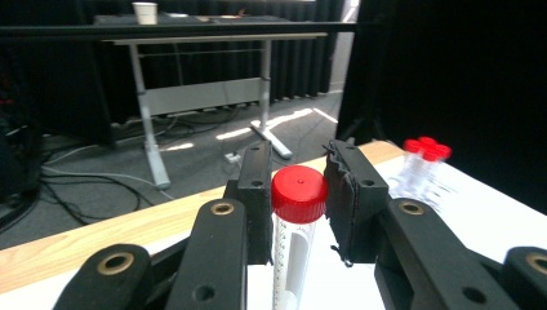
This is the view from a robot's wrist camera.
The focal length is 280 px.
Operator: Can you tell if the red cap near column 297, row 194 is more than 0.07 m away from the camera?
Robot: yes
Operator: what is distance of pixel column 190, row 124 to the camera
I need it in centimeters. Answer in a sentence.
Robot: The range from the camera to pixel column 190, row 124 is 205.9 cm.
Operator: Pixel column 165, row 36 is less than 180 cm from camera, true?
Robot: yes
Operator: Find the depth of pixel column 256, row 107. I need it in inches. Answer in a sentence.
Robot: In this image, the depth of pixel column 256, row 107 is roughly 94.4 in.
